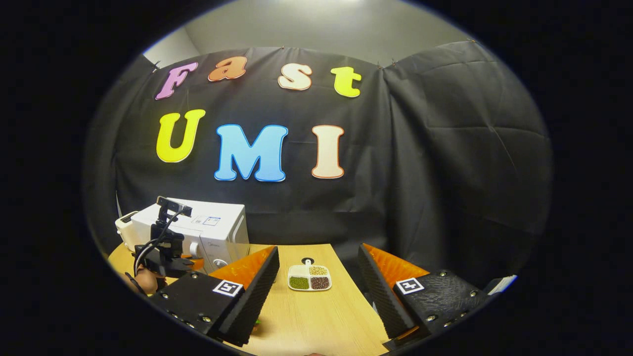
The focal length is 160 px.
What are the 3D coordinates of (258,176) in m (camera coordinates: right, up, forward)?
(-0.270, 0.028, 0.686)

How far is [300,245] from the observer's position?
29.12 inches

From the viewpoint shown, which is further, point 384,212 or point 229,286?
point 384,212

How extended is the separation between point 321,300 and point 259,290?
0.444 m

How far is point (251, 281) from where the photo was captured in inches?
3.10

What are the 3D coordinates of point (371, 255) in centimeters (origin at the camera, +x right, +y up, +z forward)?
(4.7, -7.3, 11.8)

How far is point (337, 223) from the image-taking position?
81.9cm

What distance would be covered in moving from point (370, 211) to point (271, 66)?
1.092 metres

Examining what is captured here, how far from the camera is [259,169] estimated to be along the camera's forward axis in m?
0.685

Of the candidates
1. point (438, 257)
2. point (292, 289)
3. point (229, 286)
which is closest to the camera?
point (229, 286)

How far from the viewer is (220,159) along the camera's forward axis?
62.2 centimetres

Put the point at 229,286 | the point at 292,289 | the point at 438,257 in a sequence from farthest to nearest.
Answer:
1. the point at 438,257
2. the point at 292,289
3. the point at 229,286

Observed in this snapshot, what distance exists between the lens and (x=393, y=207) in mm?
756

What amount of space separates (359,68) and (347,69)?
0.097 m

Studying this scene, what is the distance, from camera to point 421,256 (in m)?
0.573

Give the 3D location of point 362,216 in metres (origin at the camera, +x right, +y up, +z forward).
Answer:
(0.254, -0.227, 0.851)

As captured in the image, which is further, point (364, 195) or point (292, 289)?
point (364, 195)

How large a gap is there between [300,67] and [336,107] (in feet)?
1.170

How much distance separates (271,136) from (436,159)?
77.7cm

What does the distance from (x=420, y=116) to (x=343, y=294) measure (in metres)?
0.933

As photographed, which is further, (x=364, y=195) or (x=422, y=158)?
(x=364, y=195)

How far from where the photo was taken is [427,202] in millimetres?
602

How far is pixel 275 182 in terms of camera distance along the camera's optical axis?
2.337 feet
